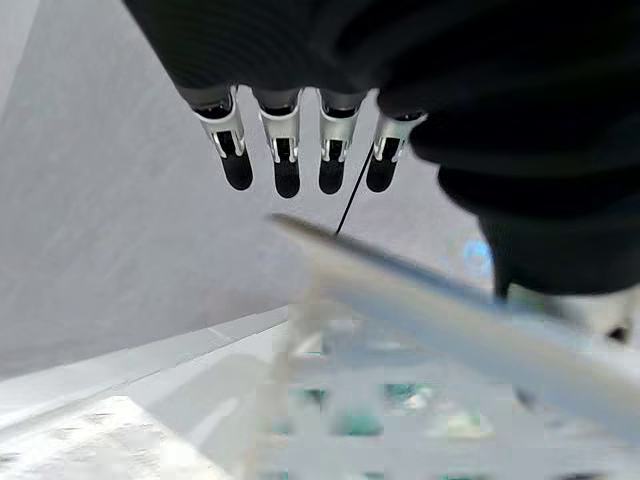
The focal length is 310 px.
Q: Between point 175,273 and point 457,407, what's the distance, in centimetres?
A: 68.6
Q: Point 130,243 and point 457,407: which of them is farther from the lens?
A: point 130,243
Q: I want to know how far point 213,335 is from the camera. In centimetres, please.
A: 32.7
